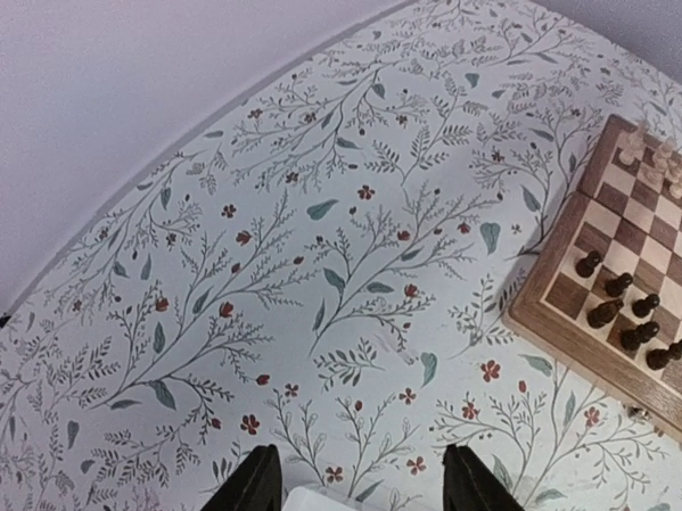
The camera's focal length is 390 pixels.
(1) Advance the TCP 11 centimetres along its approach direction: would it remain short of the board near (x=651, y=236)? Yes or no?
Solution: yes
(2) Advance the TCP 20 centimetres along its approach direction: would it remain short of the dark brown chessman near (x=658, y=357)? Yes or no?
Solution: no
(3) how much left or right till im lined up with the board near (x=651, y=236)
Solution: right by 26.7 centimetres
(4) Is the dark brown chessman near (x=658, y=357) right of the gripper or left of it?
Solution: right
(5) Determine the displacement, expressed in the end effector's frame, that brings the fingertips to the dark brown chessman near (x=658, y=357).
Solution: right by 23.0 centimetres; down by 7.7 centimetres; forward by 12.0 centimetres
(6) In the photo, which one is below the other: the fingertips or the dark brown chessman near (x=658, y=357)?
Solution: the fingertips
